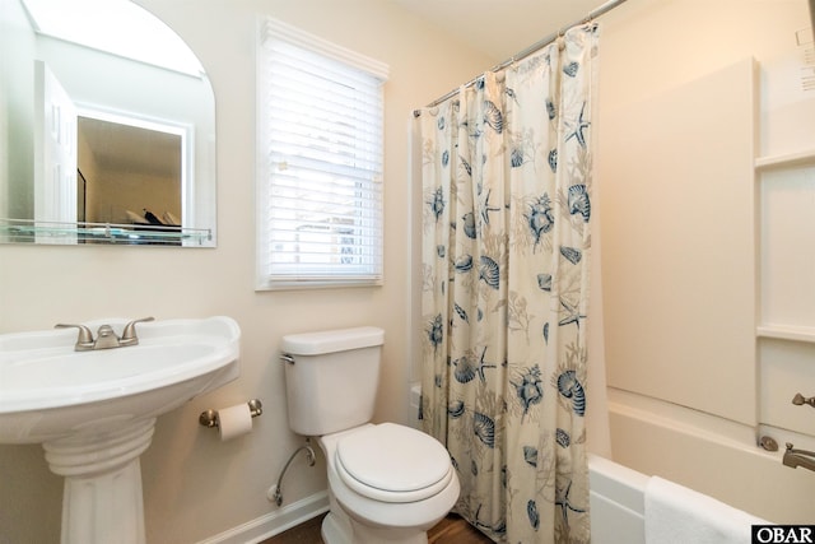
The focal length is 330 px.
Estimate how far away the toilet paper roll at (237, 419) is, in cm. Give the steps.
Opposite edges: (218, 426), (252, 417)
True span ≈ 12.6 cm
Span in pixels = √((252 − 218)² + (426 − 417)²) = 35 px
Depth = focal length × true span ÷ span in pixels = 330 × 12.6 ÷ 35 = 118.8 cm
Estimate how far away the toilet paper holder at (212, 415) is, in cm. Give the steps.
Opposite edges: (198, 421), (262, 406)
True span ≈ 23.9 cm
Span in pixels = √((262 − 198)² + (421 − 406)²) = 66 px
Depth = focal length × true span ÷ span in pixels = 330 × 23.9 ÷ 66 = 119.5 cm
